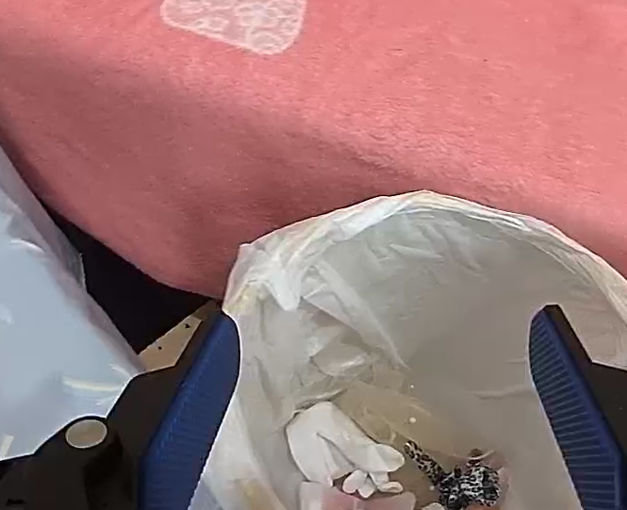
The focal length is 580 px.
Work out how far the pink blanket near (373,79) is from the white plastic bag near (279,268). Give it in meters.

They're about 0.151 meters apart.

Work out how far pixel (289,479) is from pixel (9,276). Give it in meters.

They're about 0.248 meters apart.

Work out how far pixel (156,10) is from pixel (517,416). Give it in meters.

They're about 0.417 meters apart.

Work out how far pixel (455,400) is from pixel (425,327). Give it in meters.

They're about 0.081 meters apart.

